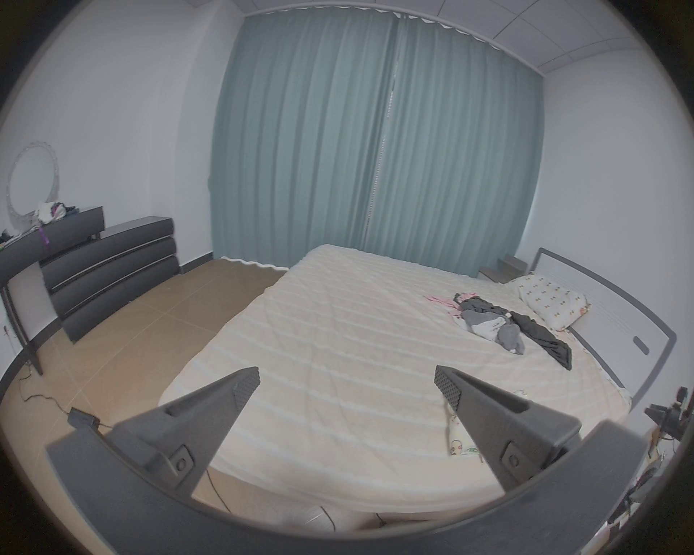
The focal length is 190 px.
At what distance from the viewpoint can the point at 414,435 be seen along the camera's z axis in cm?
31.1

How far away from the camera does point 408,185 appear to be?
1.49 metres

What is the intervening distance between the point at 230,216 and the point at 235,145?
0.71 m

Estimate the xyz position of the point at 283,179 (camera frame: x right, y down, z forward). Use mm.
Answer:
(-572, -901, 1558)

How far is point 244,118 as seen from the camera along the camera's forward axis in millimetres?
1282

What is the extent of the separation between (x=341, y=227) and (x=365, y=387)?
4.815ft

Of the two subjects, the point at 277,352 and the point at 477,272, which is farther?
the point at 477,272

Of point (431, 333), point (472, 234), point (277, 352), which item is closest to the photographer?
point (277, 352)

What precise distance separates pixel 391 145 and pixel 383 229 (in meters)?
0.75

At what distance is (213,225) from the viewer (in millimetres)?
1736

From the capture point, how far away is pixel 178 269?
1.42 m

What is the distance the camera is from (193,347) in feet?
2.69

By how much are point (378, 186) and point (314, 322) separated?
1.34 meters

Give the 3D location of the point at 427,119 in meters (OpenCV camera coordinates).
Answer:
(0.705, -1.362, 1.232)

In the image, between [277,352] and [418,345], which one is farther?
[418,345]

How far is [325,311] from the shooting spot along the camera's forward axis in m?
0.71

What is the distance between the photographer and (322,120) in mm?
1315

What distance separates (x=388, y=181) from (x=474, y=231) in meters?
0.99

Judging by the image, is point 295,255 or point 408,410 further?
point 295,255

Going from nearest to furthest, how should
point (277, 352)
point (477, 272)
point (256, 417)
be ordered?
point (256, 417) < point (277, 352) < point (477, 272)

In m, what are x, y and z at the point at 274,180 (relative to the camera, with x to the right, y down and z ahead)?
(-0.664, -0.903, 1.558)

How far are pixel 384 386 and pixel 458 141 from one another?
193.8cm

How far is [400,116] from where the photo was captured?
1.25 meters
